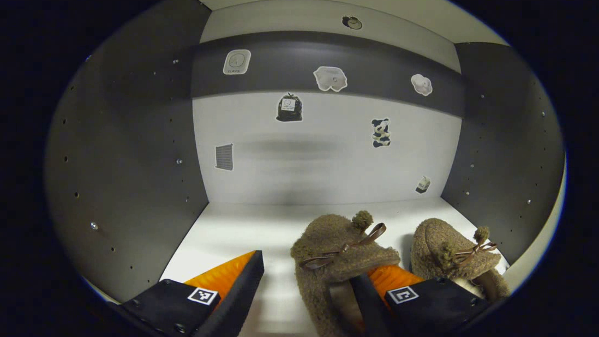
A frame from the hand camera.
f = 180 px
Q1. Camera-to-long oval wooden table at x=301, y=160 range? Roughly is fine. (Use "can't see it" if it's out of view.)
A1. can't see it

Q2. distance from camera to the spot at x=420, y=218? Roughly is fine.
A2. I'd estimate 249 millimeters.

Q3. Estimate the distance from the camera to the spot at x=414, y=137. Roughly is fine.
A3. 253 millimeters, roughly.

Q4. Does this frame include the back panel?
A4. yep

